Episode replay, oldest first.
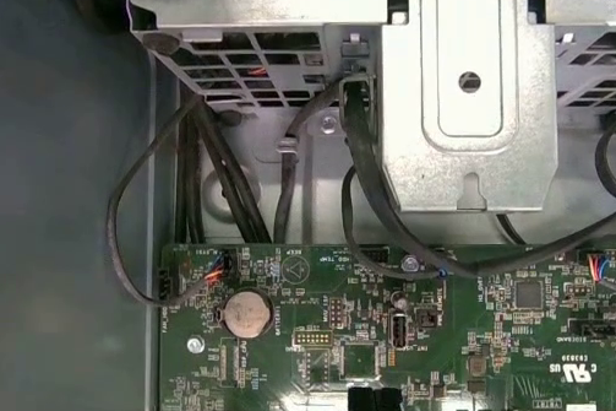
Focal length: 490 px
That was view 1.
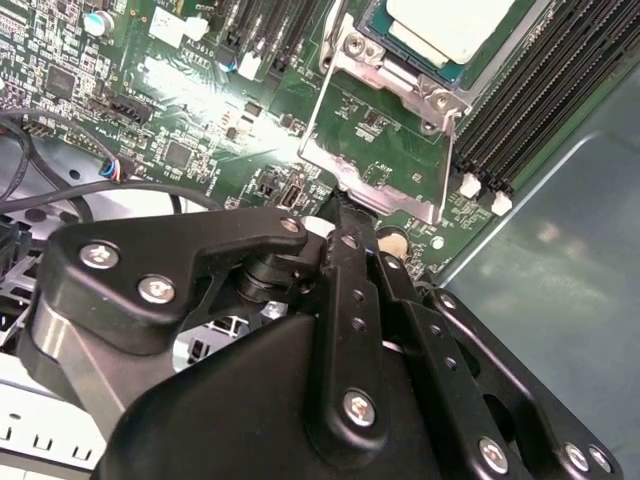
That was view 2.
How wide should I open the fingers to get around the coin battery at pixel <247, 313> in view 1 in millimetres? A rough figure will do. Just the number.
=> 22
